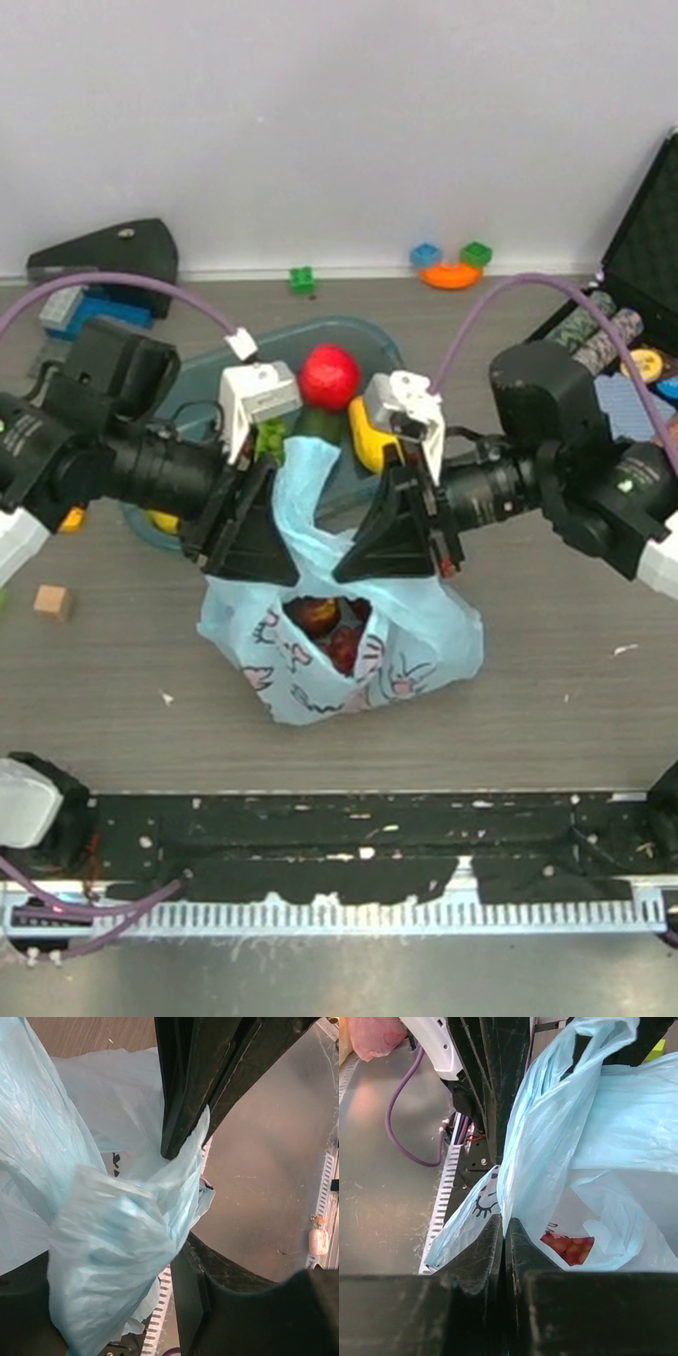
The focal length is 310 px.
fingertips—the bunched handle at <111, 1250> distance (inches)? A rough figure will do.
3in
